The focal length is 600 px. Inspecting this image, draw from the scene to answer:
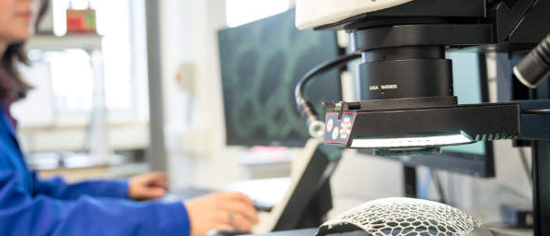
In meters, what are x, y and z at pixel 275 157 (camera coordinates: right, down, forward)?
(0.00, 0.23, 3.56)

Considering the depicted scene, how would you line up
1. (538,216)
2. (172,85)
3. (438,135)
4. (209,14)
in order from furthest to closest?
(172,85), (209,14), (538,216), (438,135)

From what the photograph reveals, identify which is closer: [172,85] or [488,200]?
[488,200]

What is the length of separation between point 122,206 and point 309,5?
0.54 metres

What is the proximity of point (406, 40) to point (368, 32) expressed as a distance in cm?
4

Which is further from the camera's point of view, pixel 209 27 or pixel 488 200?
pixel 209 27

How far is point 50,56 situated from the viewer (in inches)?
115

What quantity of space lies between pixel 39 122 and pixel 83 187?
4.39 feet

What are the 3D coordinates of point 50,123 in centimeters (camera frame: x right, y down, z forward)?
(-98, 3, 256)

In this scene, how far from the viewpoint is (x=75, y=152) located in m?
3.17

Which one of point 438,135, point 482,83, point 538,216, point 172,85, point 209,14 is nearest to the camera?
point 438,135

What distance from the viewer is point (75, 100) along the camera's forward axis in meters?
3.14

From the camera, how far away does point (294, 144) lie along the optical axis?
1245mm

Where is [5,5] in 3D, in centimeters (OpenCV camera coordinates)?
(-54, -23, 117)

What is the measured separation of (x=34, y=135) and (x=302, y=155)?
240 centimetres

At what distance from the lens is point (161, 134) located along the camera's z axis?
3280mm

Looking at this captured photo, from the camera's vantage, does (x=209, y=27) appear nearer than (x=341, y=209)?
No

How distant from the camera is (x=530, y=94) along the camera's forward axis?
685 millimetres

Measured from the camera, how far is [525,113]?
0.57 m

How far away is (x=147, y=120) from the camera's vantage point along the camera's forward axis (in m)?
3.28

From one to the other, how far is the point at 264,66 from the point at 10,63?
62cm

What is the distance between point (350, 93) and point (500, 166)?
1.22ft

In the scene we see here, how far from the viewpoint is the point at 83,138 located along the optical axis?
317 cm
